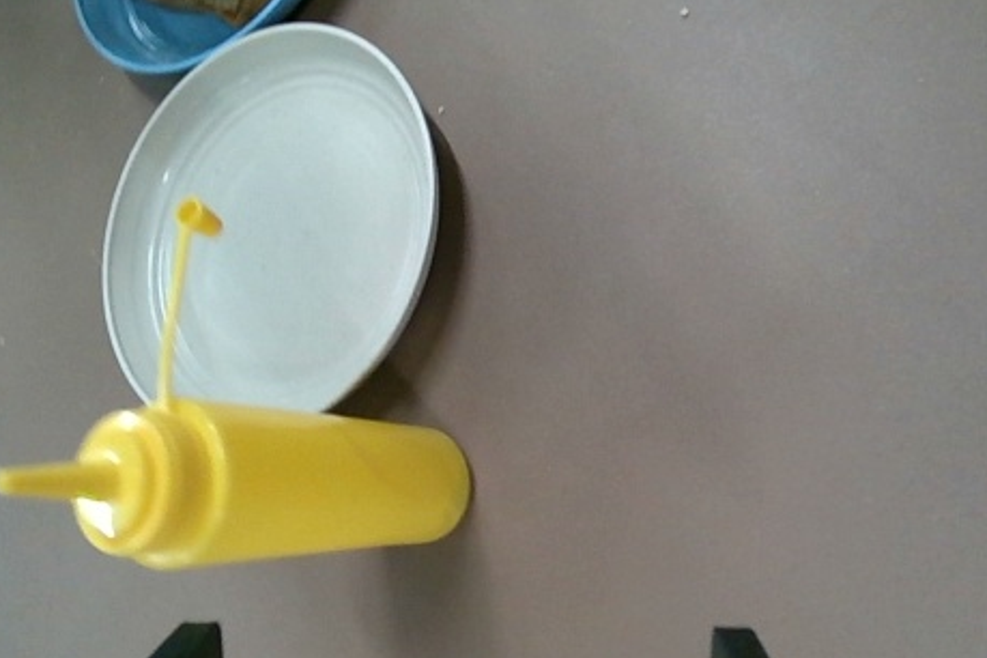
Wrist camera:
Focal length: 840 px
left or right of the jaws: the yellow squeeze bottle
My answer: left.
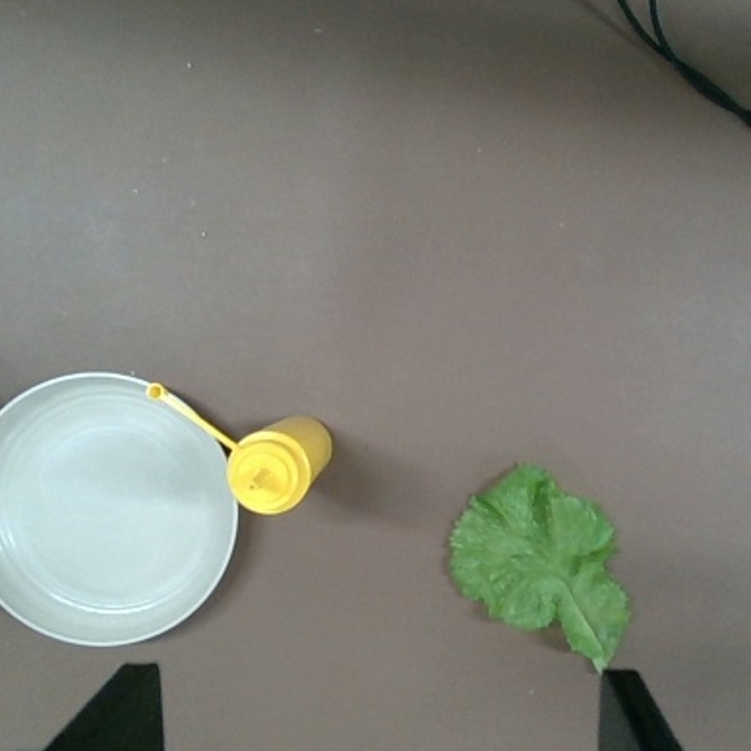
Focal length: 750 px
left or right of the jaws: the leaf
My answer: right.
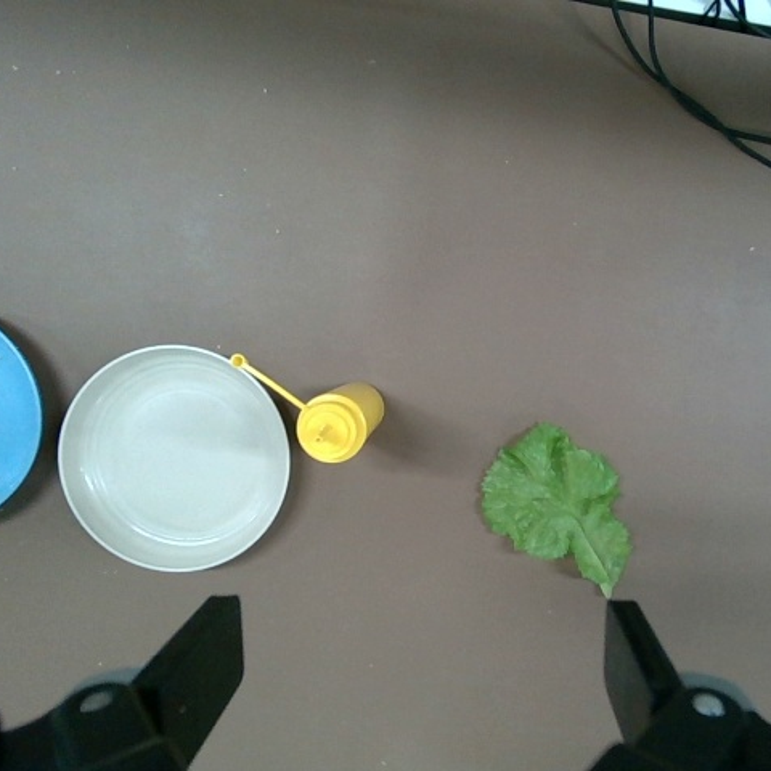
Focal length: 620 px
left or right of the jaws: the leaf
My answer: right.
